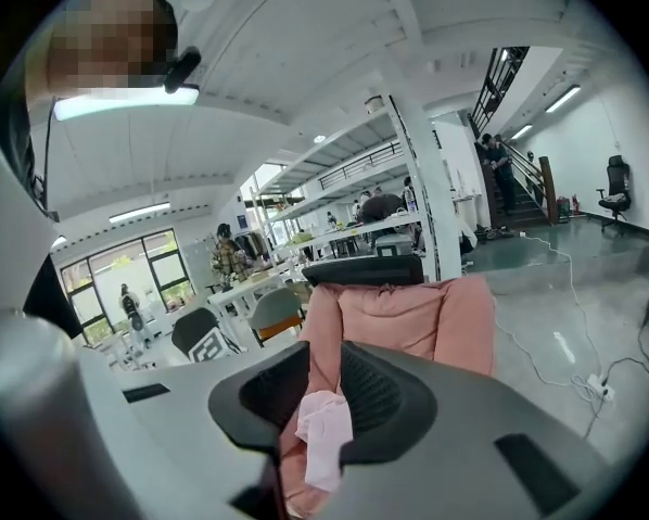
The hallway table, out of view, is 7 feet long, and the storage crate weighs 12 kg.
Question: Tell me the distance from the viewpoint to point (246, 165). [m] Just the number.
Answer: 2.96

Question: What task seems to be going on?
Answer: It looks like the gripper is being used to handle a piece of clothing or cloth, though the exact task isn't clear.

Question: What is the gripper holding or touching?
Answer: It seems to be holding or touching a light-coloured piece of cloth between its black fingers.

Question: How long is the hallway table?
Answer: The hallway table is 7 feet long.

Question: Can you tell how far the spot at (343, 161) is from the camera, in m? Just the number.
Answer: 1.90

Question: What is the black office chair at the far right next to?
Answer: The black office chair is next to a white wall.

